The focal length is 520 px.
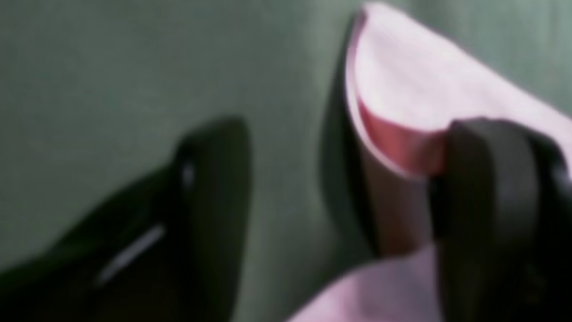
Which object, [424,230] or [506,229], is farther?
[424,230]

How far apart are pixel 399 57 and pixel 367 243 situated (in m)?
0.049

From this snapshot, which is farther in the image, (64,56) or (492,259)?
(64,56)

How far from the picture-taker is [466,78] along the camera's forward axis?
0.134 metres

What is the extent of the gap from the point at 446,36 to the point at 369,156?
44mm

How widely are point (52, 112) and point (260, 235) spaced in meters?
0.050

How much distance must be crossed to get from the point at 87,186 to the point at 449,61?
91mm

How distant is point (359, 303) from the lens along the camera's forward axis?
4.02 inches

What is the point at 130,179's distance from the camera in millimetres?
115

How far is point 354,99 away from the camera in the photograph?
0.417ft

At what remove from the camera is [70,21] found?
121 mm

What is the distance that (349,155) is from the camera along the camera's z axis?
125mm

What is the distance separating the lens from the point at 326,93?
0.127 metres

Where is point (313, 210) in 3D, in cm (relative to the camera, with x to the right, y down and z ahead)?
(0.7, 1.2, 12.0)

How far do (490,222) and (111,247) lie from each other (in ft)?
0.187

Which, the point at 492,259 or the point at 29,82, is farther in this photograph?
the point at 29,82

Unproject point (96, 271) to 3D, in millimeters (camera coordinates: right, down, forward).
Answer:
(-25, 15, 72)

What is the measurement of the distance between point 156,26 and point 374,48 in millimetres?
52

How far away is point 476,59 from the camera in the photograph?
13.7cm

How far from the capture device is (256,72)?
0.412 ft

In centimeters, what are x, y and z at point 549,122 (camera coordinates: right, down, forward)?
(7.2, -1.1, 13.6)
